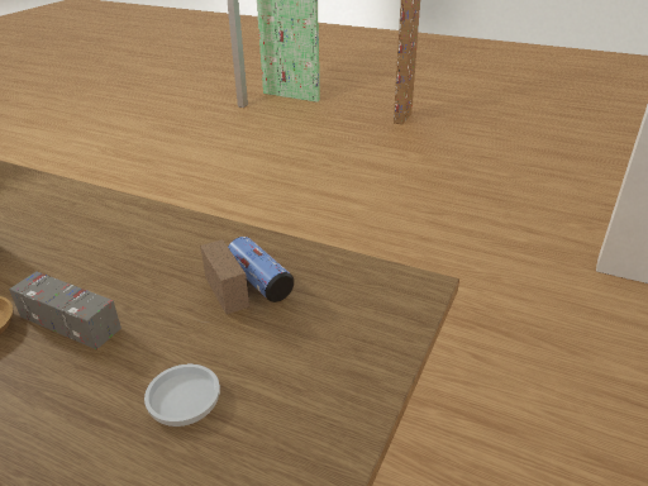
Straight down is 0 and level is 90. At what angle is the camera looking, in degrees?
56
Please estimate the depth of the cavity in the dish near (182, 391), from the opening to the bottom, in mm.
11
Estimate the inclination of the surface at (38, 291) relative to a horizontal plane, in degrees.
1
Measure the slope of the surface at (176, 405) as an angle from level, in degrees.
0
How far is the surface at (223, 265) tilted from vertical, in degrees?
90
